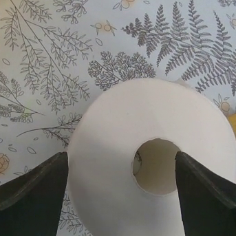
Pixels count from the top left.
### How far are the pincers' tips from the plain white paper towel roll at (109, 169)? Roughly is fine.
0.01 m

